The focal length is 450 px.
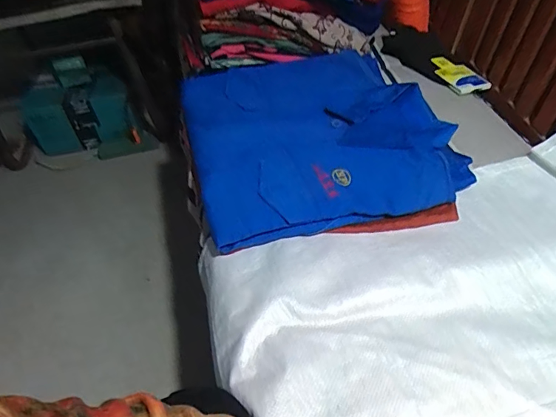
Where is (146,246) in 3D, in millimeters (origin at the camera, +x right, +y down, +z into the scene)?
(-327, 94, 1123)

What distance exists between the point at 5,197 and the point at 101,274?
402 millimetres

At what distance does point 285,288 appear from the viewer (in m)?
0.487

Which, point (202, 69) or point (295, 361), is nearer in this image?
point (295, 361)

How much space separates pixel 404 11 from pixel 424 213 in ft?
1.563

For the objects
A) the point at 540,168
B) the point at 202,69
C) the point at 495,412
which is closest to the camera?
the point at 495,412

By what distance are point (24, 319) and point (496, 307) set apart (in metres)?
0.995

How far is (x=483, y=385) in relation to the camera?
1.368 ft

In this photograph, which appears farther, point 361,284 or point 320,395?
point 361,284

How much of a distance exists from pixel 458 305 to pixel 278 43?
50.0cm

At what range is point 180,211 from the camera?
1.100 m

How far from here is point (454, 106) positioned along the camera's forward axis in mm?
713

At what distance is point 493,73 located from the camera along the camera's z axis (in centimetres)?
74.8

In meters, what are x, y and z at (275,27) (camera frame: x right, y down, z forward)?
(-0.004, -0.287, 0.721)

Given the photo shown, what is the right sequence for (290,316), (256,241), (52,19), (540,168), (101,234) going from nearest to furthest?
1. (290,316)
2. (256,241)
3. (540,168)
4. (52,19)
5. (101,234)

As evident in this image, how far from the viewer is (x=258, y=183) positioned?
563mm

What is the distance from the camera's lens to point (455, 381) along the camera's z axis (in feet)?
1.368

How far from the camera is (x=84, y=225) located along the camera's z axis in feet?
3.930

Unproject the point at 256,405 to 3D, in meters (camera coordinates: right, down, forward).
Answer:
(-0.019, 0.176, 0.405)

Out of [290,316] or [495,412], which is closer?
[495,412]

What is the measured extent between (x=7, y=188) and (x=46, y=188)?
116 millimetres

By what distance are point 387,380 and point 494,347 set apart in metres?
0.114

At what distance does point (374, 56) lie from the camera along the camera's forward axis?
2.587 ft
